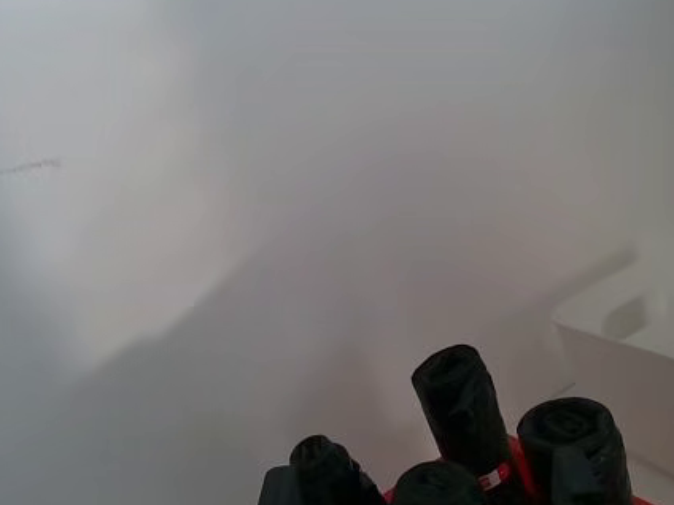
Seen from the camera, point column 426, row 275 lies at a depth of 0.53 m.
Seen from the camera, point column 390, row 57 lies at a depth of 0.51 m.
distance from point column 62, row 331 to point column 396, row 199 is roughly 0.26 m
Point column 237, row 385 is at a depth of 0.48 m.
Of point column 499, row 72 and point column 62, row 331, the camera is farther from point column 499, row 72.
